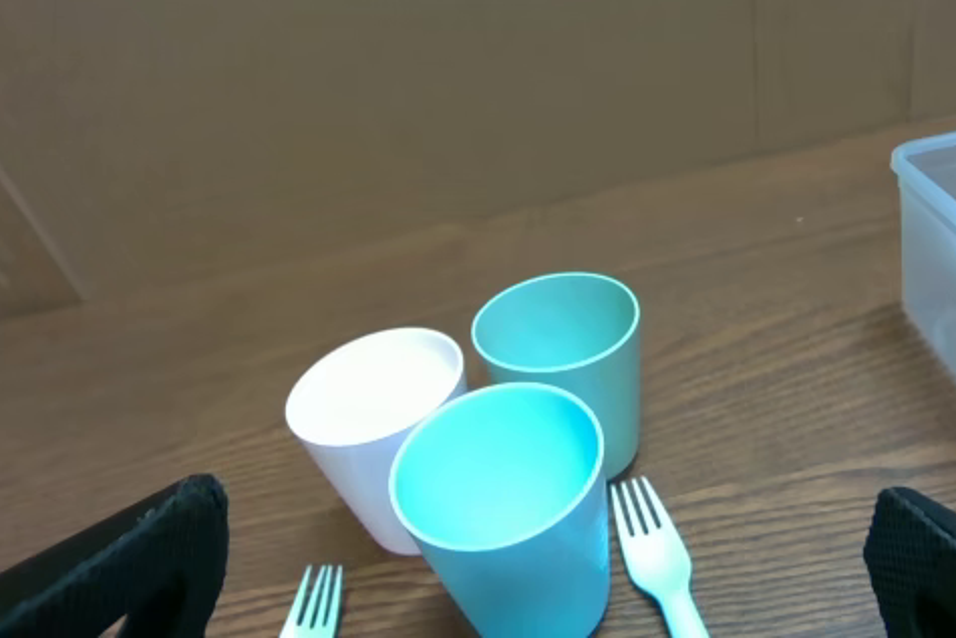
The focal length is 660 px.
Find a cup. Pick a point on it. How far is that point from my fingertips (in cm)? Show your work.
Where the fingertips would meet: pixel (547, 509), depth ≈ 9.5 cm
Cup: pixel (371, 389), depth ≈ 30.2 cm
Forward = object depth - fingertip depth = 30.2 - 9.5 = 20.7 cm
Right of the fingertips ≈ -8.3 cm
Down from the fingertips ≈ 1.8 cm
Total distance = sqrt(forward^2 + right^2 + down^2) = sqrt(20.7^2 + (-8.3)^2 + 1.8^2) = 22.4 cm
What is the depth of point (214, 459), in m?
0.38
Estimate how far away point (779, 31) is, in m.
0.56
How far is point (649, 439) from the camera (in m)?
0.33
